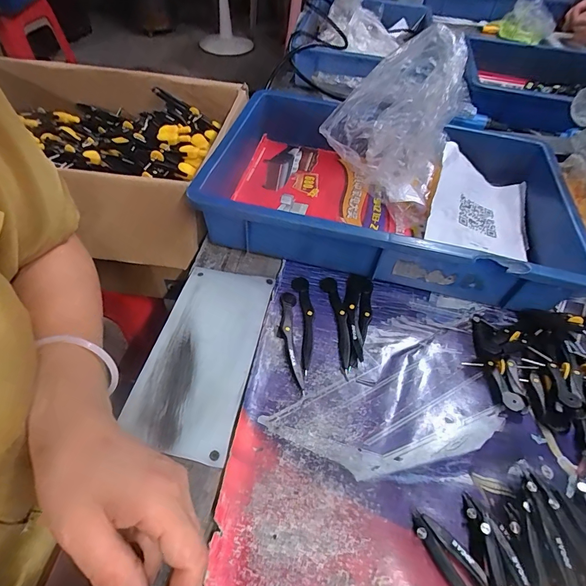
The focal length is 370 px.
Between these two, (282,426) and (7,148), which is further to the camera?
(282,426)

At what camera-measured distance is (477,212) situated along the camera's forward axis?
0.50 meters

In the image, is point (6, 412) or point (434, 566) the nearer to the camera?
point (6, 412)

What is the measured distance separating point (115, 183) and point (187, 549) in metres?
0.37

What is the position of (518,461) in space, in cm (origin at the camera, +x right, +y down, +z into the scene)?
(19.3, 14.5, 31.8)

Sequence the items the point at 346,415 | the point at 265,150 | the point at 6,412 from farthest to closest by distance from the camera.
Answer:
1. the point at 265,150
2. the point at 346,415
3. the point at 6,412

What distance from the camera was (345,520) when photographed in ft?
0.92

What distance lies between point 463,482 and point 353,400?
110 millimetres

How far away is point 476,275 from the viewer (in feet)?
1.27

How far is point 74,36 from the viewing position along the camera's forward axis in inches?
75.59

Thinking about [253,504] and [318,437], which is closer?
[253,504]

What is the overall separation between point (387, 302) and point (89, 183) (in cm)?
36.2

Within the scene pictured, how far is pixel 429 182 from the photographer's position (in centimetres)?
49.6

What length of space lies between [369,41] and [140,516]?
3.004 feet

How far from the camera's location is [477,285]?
1.312 feet

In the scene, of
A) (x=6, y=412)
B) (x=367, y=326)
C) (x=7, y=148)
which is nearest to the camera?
(x=6, y=412)

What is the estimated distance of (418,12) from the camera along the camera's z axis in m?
0.92

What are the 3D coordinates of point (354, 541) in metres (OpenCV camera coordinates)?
(0.046, 0.184, 0.274)

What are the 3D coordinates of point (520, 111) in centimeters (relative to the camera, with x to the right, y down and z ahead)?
(39.5, -31.6, 64.4)

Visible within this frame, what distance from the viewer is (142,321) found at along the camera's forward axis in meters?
0.67

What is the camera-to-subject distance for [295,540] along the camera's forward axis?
27.2 centimetres

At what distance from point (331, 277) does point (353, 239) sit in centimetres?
6.4

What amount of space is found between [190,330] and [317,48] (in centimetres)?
57.4
